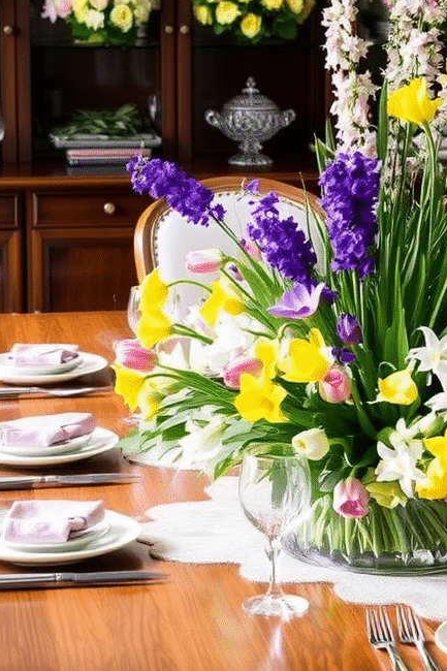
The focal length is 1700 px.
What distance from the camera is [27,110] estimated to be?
17.3 feet

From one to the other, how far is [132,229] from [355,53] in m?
3.20

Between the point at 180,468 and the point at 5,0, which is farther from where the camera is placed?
the point at 5,0

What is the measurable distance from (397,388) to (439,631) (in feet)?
0.89

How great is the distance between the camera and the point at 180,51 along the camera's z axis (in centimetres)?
529

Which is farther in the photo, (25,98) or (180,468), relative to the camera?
(25,98)

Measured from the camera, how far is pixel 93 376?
10.1 ft

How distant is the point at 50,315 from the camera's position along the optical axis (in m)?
3.56

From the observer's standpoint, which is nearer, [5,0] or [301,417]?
[301,417]

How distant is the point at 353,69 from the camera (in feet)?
6.62

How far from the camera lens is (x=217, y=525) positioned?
224 centimetres

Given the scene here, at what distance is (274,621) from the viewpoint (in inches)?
74.1

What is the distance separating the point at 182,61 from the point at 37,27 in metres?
0.51

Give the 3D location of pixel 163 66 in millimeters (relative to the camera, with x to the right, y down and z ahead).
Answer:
(-188, -843, 5298)

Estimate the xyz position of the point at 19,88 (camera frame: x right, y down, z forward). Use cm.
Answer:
(-64, -77, 527)

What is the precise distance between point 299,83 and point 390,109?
3.73 m

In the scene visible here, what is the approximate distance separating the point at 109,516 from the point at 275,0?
320 cm

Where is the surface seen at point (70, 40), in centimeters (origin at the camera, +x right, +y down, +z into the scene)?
(-49, -95, 543)

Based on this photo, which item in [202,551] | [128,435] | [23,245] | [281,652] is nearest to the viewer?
[281,652]

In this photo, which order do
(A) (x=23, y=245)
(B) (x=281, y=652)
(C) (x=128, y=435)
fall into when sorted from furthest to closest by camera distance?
(A) (x=23, y=245) > (C) (x=128, y=435) > (B) (x=281, y=652)

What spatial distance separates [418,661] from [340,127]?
25.0 inches

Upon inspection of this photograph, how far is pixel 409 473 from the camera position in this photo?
74.2 inches

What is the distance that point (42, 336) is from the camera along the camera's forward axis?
133 inches
